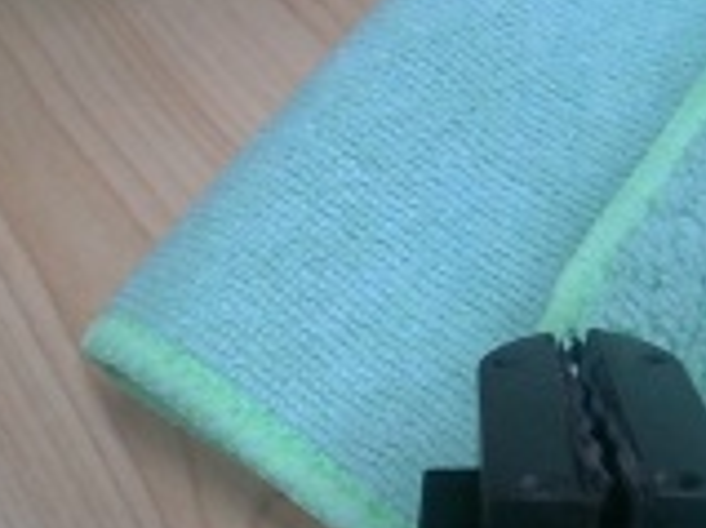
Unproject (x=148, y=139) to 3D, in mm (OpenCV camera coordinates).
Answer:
(-36, -22, 187)

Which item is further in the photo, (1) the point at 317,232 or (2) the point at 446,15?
(2) the point at 446,15

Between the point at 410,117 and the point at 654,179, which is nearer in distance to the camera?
the point at 654,179

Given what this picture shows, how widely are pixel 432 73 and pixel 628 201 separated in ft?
0.171

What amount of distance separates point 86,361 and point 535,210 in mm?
77

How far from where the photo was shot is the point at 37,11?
211 mm

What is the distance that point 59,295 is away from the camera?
17.1 centimetres

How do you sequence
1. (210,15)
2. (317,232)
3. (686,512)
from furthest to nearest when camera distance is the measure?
(210,15)
(317,232)
(686,512)

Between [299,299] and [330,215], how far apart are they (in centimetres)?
1.6

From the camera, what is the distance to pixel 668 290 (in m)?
0.127

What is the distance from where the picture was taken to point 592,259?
0.129 m

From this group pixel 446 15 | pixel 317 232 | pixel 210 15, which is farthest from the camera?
pixel 210 15

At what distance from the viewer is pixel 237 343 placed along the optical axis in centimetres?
15.0

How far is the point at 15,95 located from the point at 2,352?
57 millimetres

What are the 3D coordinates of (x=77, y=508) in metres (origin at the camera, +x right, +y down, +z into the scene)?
(-0.041, 0.037, 0.149)

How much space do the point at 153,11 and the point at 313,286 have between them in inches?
3.21

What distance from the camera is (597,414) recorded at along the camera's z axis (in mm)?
91

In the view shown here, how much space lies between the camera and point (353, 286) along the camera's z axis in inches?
6.03

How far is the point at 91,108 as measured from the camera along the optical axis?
194 mm

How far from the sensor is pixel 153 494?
0.148 meters

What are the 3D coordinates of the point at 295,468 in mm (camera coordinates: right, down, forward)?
(-8, 29, 138)

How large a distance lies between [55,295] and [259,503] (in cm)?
5.4

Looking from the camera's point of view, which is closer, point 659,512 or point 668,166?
point 659,512
